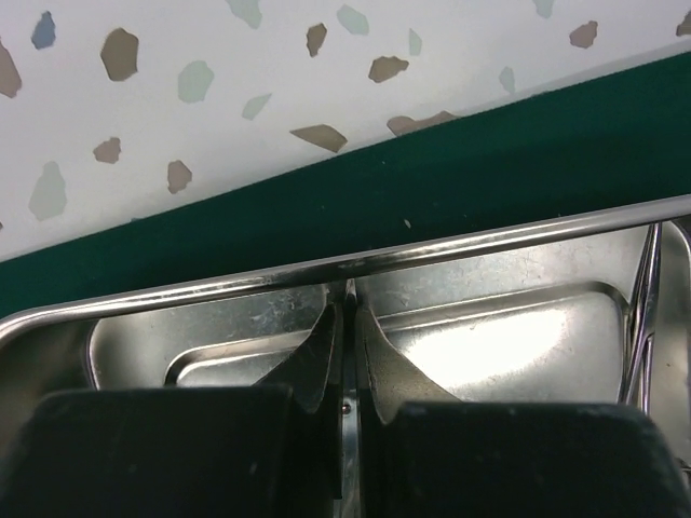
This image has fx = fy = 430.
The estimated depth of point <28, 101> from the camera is 13.9 cm.
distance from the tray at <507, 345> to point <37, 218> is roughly 17.5 cm
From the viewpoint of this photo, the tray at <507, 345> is 16.0 cm away.
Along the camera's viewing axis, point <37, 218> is 14.6 cm out.
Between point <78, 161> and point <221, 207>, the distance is 5.1 cm.
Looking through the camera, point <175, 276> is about 15.0 cm away.
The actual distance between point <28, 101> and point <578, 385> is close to 22.1 cm.
